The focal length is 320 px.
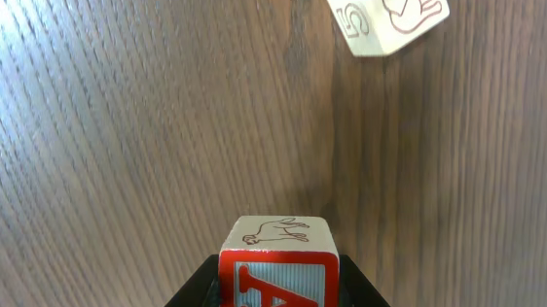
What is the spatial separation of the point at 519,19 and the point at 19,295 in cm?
27.0

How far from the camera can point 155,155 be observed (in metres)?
0.13

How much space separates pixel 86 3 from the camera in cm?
11.3

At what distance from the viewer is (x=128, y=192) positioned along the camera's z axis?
0.14 meters

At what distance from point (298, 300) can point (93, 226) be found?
0.336ft

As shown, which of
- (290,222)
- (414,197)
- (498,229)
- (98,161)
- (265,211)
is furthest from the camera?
(498,229)

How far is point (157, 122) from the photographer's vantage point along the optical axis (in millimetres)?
130

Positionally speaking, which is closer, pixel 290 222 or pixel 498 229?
pixel 290 222

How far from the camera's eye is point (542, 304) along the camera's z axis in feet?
0.77

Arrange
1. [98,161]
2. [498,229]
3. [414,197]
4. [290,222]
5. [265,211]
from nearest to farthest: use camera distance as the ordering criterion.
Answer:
1. [290,222]
2. [98,161]
3. [265,211]
4. [414,197]
5. [498,229]

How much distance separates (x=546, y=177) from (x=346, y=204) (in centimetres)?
14.0

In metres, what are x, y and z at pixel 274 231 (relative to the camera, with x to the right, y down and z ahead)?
(0.000, 0.022, 0.090)

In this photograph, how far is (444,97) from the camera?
161 mm

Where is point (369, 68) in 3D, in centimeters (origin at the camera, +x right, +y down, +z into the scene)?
(4.4, -3.9, 14.6)

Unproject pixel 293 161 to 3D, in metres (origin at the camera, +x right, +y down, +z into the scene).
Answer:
(0.009, 0.004, 0.150)

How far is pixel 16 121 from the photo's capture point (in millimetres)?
117

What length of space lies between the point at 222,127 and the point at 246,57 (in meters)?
0.03

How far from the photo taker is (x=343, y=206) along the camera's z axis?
0.537 feet

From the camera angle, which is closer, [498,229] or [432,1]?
[432,1]

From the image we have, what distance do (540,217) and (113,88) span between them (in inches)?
10.33

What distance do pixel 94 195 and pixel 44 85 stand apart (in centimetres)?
4.7

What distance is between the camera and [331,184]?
0.16m

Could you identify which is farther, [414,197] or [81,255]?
[414,197]
